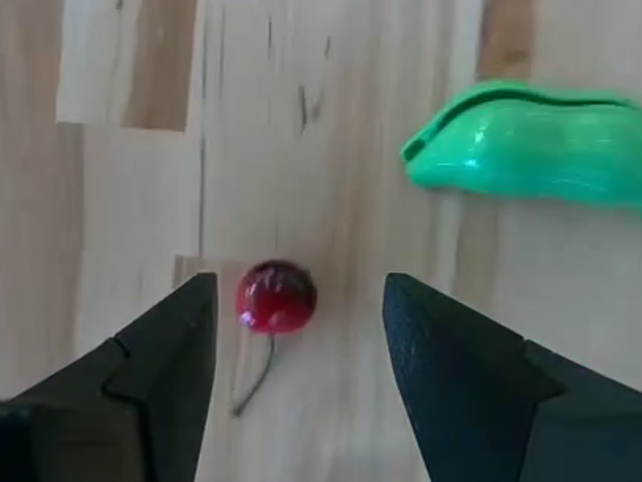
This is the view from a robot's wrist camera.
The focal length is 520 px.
- Along the viewing direction, how far away is the small red cherry?
- 15.2 centimetres.
- Width of the small red cherry please.
- 2.5 centimetres.
- the depth at the green cucumber?
- 13.2 centimetres.
